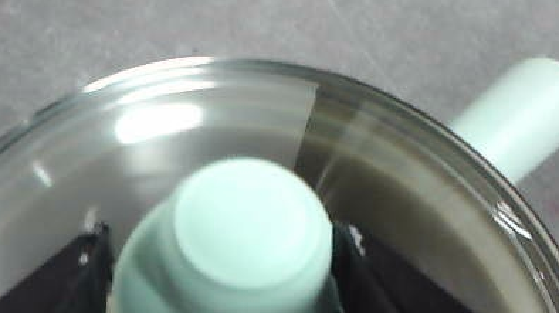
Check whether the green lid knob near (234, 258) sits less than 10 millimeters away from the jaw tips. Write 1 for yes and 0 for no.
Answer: 0
